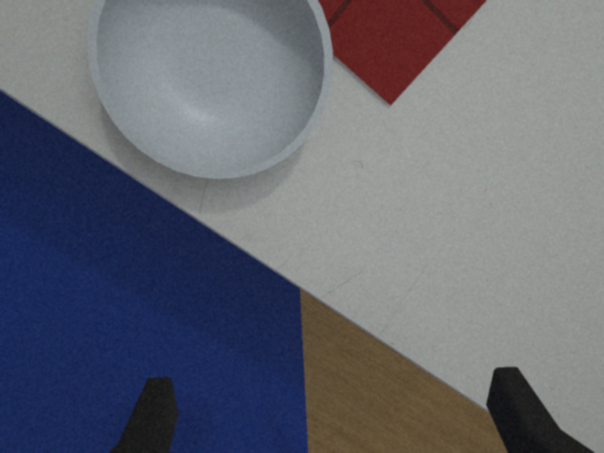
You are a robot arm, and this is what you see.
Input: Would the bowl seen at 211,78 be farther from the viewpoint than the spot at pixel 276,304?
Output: No
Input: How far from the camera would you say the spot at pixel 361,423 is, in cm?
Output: I'd estimate 131.0 centimeters.
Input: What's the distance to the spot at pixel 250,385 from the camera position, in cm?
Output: I'd estimate 63.5 centimeters.
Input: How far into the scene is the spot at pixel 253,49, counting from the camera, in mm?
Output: Around 195 millimeters.
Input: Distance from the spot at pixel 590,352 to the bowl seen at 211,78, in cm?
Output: It comes to 25.0 centimeters.
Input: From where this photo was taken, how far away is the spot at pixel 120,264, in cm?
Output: 63.9 centimeters from the camera.
